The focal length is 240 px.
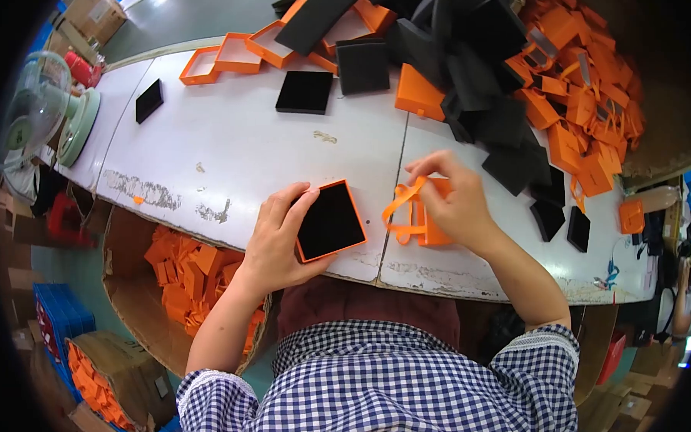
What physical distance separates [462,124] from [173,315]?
41.68 inches

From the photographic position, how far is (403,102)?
346 millimetres

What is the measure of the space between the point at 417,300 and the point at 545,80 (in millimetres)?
532

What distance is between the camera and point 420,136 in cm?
36.1

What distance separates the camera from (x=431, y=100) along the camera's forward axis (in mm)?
337

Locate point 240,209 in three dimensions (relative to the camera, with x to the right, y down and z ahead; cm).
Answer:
(-16.1, -1.0, 33.7)

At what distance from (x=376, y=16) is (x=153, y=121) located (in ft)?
1.616

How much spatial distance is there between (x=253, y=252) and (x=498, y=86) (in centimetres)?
44.3

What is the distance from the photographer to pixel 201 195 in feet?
1.103

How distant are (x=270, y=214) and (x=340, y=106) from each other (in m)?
0.211

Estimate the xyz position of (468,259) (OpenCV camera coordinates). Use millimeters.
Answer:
(194, 69, 335)

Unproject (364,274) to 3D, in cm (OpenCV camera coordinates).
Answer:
(2.7, 8.2, 32.8)

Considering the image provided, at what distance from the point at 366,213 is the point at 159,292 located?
1.062 metres

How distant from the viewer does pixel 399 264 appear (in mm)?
330

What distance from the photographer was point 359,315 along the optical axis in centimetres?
36.8

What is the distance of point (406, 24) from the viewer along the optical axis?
25.1 centimetres

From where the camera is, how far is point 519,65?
12.58 inches

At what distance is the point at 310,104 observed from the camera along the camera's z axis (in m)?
0.386
